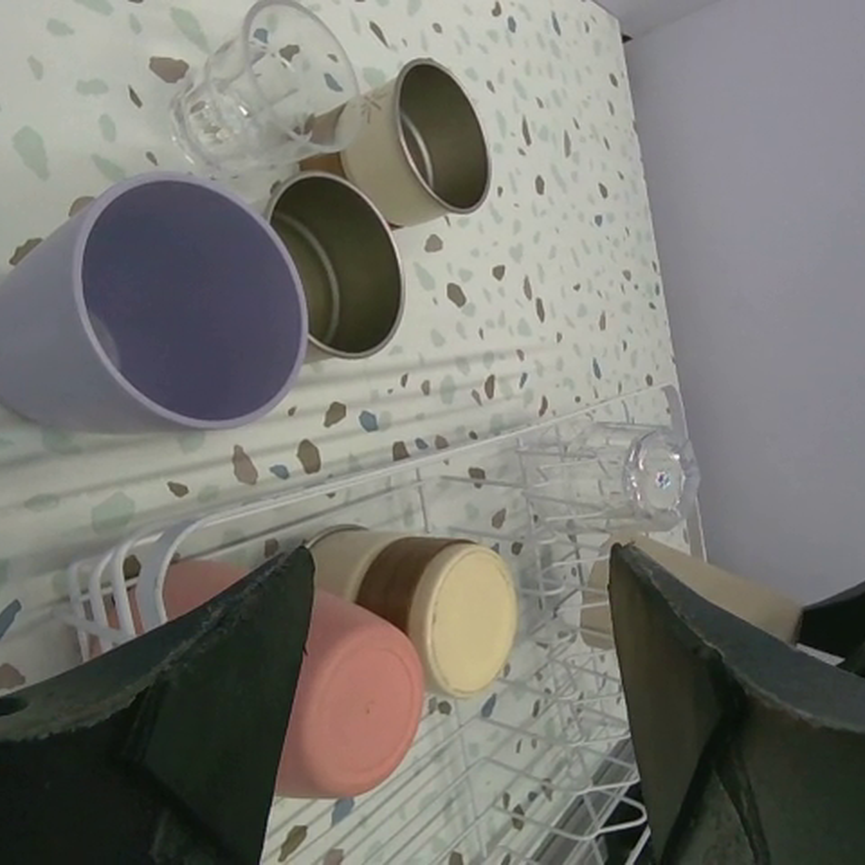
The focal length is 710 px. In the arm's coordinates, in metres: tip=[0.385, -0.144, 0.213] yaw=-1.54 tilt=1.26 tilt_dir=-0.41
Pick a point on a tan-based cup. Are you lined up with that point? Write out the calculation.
Tan-based cup: pixel (339, 242)
Spot straight below the gripper: (52, 562)
Offset right in the image ≈ 0.085 m
Offset up in the image ≈ 0.149 m
Image right, in the arm's axes = (cos(yaw), sin(yaw)) = (cos(-1.54), sin(-1.54)) = (0.031, -1.000)
Image up, in the arm's axes = (-sin(yaw), cos(yaw)) = (1.000, 0.031)
Move = offset right × image right + offset up × image up = 0.085 × (0.031, -1.000) + 0.149 × (1.000, 0.031) = (0.152, -0.080) m
Goal = tip + move = (0.385, -0.144) + (0.152, -0.080) = (0.537, -0.224) m
Distance to move = √(0.152² + (-0.080)²) = 0.172 m
Lined up (within 0.02 m)? 0.172 ≥ 0.02, so no
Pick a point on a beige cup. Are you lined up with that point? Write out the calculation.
Beige cup: pixel (444, 590)
Spot straight below the gripper: (52, 562)
Offset right in the image ≈ 0.103 m
Offset up in the image ≈ -0.010 m
Image right, in the arm's axes = (cos(yaw), sin(yaw)) = (cos(-1.54), sin(-1.54)) = (0.031, -1.000)
Image up, in the arm's axes = (-sin(yaw), cos(yaw)) = (1.000, 0.031)
Move = offset right × image right + offset up × image up = 0.103 × (0.031, -1.000) + (-0.010) × (1.000, 0.031) = (-0.007, -0.103) m
Goal = tip + move = (0.385, -0.144) + (-0.007, -0.103) = (0.378, -0.247) m
Distance to move = √((-0.007)² + (-0.103)²) = 0.103 m
Lined up (within 0.02 m)? 0.103 ≥ 0.02, so no
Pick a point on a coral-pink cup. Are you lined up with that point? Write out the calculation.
Coral-pink cup: pixel (355, 712)
Spot straight below the gripper: (52, 562)
Offset right in the image ≈ 0.040 m
Offset up in the image ≈ -0.045 m
Image right, in the arm's axes = (cos(yaw), sin(yaw)) = (cos(-1.54), sin(-1.54)) = (0.031, -1.000)
Image up, in the arm's axes = (-sin(yaw), cos(yaw)) = (1.000, 0.031)
Move = offset right × image right + offset up × image up = 0.040 × (0.031, -1.000) + (-0.045) × (1.000, 0.031) = (-0.044, -0.041) m
Goal = tip + move = (0.385, -0.144) + (-0.044, -0.041) = (0.341, -0.185) m
Distance to move = √((-0.044)² + (-0.041)²) = 0.060 m
Lined up (within 0.02 m)? 0.060 ≥ 0.02, so no
